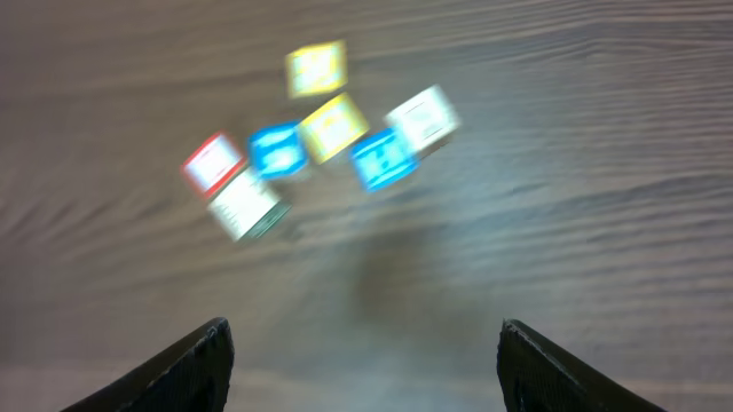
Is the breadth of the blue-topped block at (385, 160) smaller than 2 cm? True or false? false
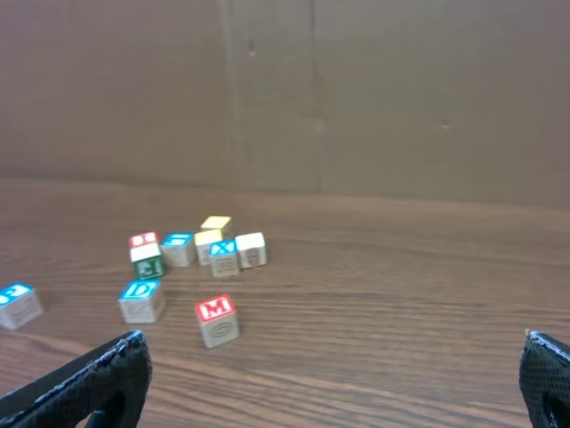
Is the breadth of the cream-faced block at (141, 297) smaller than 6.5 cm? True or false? true
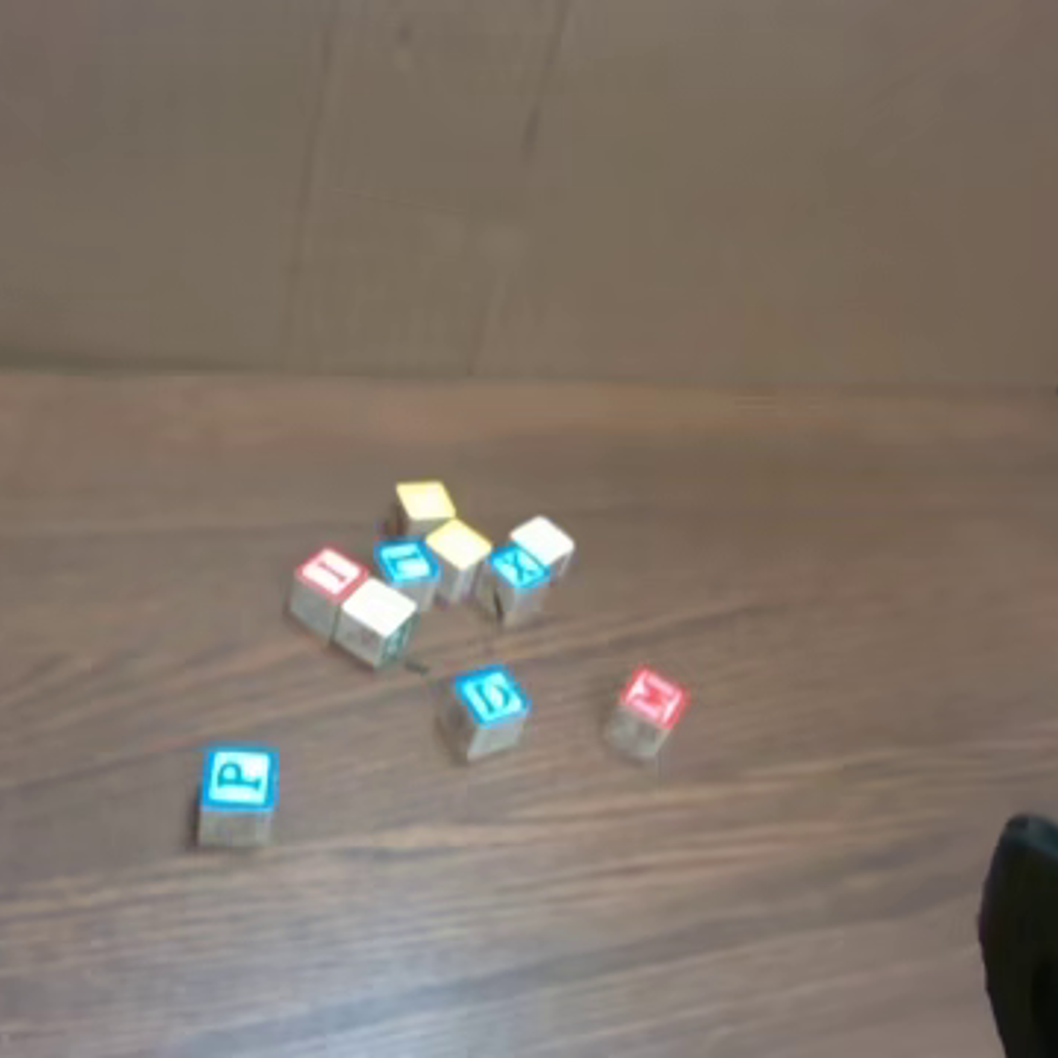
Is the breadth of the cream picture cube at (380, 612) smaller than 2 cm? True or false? false
